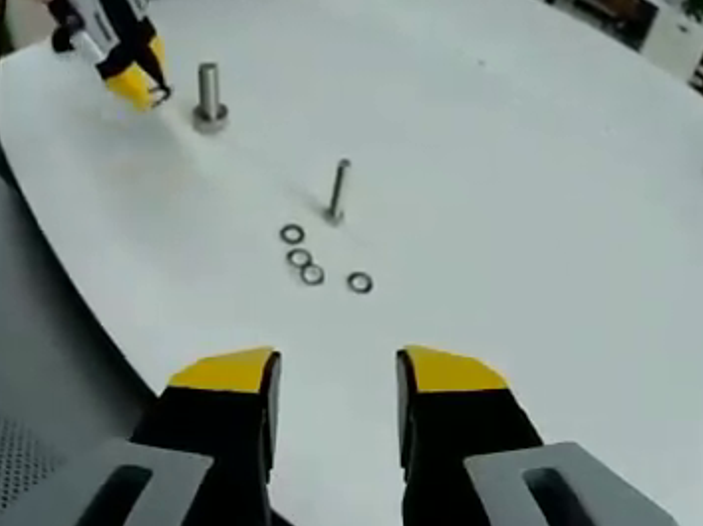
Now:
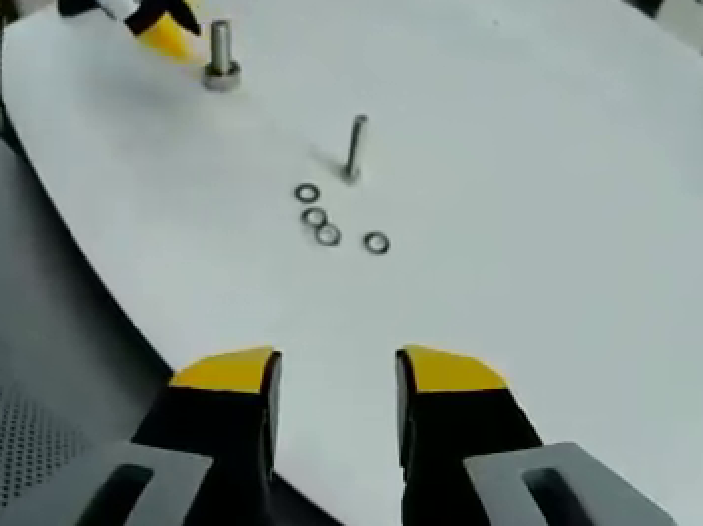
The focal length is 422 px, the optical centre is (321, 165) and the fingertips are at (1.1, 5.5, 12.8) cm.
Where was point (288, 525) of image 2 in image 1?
out of view
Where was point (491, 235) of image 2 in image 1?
[474, 271]
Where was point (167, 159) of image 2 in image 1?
[155, 202]
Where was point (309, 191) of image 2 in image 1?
[294, 232]
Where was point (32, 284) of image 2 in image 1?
[24, 315]
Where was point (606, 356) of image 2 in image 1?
[593, 382]
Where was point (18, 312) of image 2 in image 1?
[11, 342]
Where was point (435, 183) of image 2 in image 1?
[418, 223]
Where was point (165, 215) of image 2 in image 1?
[154, 254]
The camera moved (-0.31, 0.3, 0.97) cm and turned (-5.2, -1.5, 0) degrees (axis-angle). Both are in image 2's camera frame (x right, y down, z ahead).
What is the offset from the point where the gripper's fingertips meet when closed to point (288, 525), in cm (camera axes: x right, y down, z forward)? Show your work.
Match in image 1: out of view, so can't triangulate
Depth ≈ 15.8 cm
Right of the camera ≈ -1.7 cm
Down from the camera ≈ 18.7 cm
Offset = (right, down, depth) - fingertips = (-1.7, 18.7, 15.8) - (1.1, 5.5, 12.8) = (-2.8, 13.2, 3.0) cm
Between the fingers? no
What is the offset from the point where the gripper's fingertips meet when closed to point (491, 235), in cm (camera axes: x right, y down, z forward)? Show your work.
Match in image 1: (474, 271)
Lens distortion: small
With the camera's turn undone = (474, 271) rotated by (5.2, 1.5, 0) degrees = (484, 232)
Shift in x = 484 - 491 = -7 px, too small to triangulate
Depth ≈ 29.8 cm
Right of the camera ≈ 12.8 cm
Down from the camera ≈ 5.3 cm
Offset = (right, down, depth) - fingertips = (12.8, 5.3, 29.8) - (1.1, 5.5, 12.8) = (11.7, -0.2, 17.0) cm
Between the fingers? no
